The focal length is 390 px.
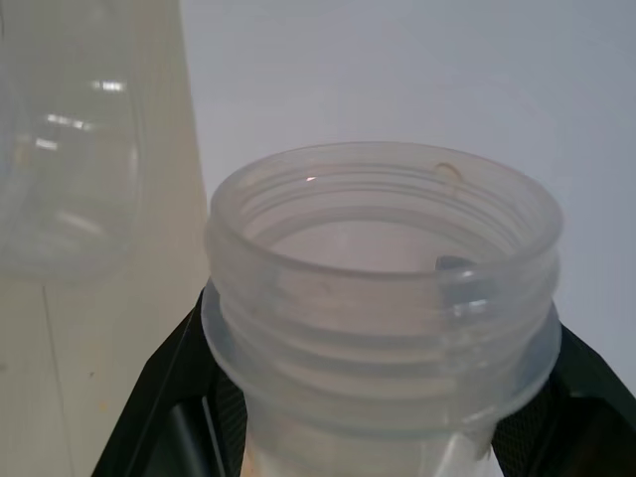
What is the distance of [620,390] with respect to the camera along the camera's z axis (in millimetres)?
61

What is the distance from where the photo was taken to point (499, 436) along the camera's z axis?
0.239 ft

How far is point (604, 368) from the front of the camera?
0.211ft

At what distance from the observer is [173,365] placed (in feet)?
0.21

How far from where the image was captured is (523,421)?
0.223ft

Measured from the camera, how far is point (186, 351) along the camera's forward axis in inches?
2.59

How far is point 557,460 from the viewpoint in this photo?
64mm

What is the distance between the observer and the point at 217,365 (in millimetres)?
65
